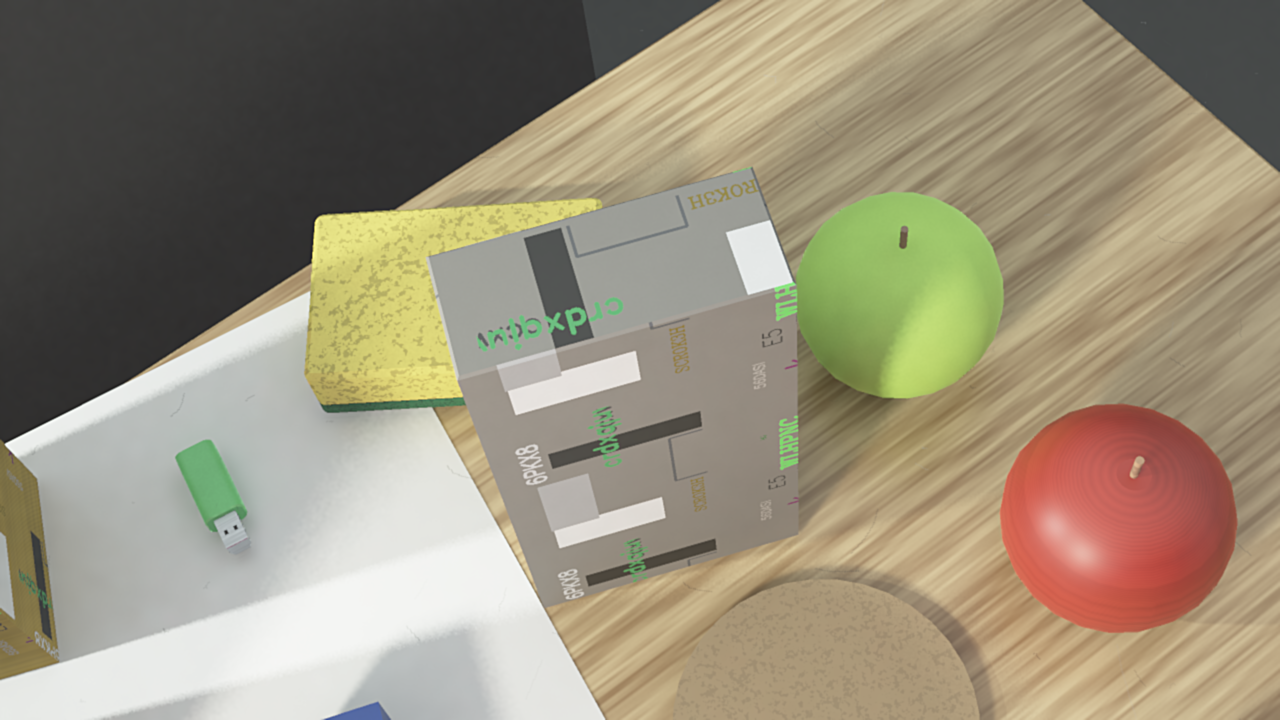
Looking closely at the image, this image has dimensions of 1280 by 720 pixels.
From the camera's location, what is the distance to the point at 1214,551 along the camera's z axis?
52.3 cm

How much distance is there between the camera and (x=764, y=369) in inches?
18.84

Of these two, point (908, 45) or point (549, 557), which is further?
point (908, 45)

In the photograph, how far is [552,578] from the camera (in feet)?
1.854

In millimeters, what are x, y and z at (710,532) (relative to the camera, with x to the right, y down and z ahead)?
(23, 56, 568)

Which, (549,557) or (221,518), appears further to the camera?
(221,518)

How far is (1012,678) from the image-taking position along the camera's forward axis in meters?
0.562

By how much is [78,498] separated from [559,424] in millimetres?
230

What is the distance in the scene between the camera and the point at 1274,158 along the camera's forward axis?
1.418m

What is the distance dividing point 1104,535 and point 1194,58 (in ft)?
3.449

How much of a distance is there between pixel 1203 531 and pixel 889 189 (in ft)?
0.622

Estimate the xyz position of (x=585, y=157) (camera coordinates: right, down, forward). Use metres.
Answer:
(-0.021, -0.077, 0.670)

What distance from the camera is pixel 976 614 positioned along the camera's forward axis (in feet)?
1.880

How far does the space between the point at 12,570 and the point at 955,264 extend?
320 millimetres

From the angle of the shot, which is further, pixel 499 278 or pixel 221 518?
pixel 221 518

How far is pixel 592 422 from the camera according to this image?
47.8cm

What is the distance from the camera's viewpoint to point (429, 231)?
62.6cm

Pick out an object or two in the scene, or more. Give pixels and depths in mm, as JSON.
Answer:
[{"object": "plug", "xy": [215, 494], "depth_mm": 603}]
